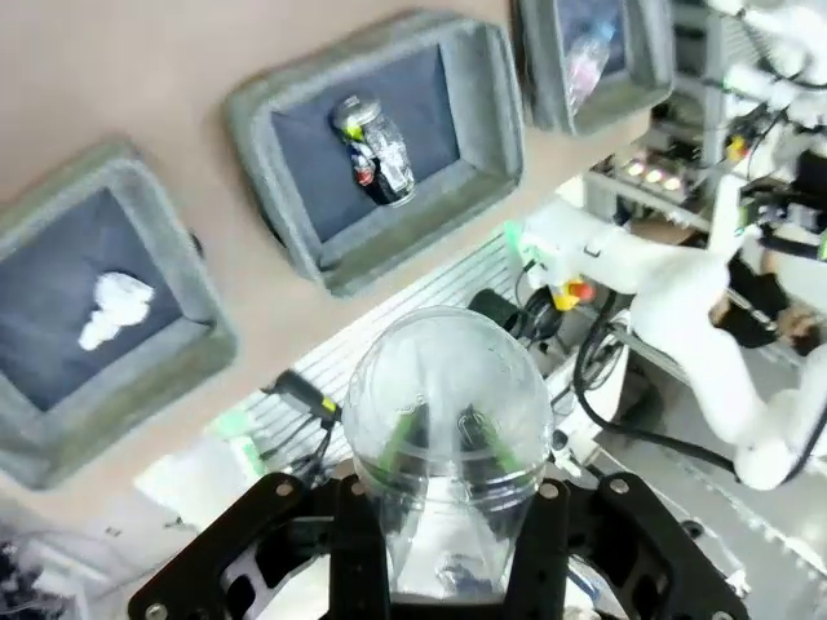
Looking at the picture, what's the actual width of the dark can?
A. 3.9 cm
B. 1.9 cm
C. 5.7 cm
D. 2.7 cm
C
Work out how far the bottle at <589, 52> is from the dark can at <371, 136>.
A. 35.5 cm
B. 68.7 cm
A
From where the camera stands, is the bottle at <589, 52> or the dark can closer?
A. the bottle
B. the dark can
B
